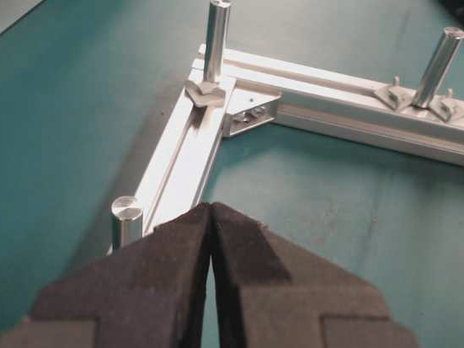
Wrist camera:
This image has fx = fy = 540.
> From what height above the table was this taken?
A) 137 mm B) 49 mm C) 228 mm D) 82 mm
C) 228 mm
